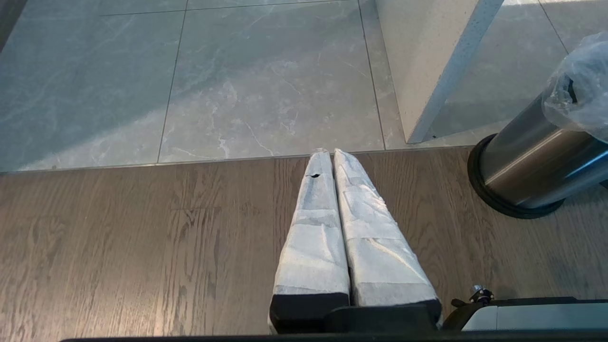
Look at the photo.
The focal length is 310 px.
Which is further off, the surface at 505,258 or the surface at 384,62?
The surface at 384,62 is further away.
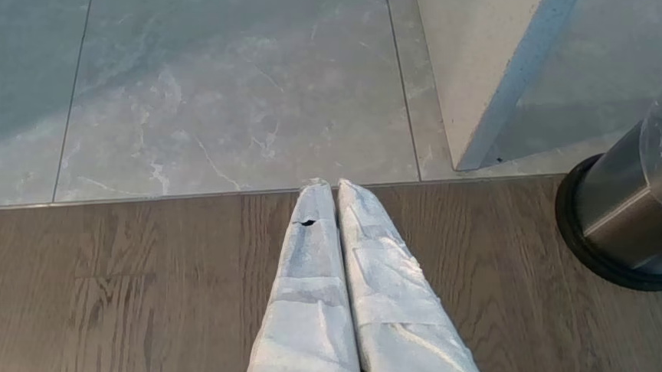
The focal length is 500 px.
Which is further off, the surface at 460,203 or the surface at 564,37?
The surface at 564,37 is further away.
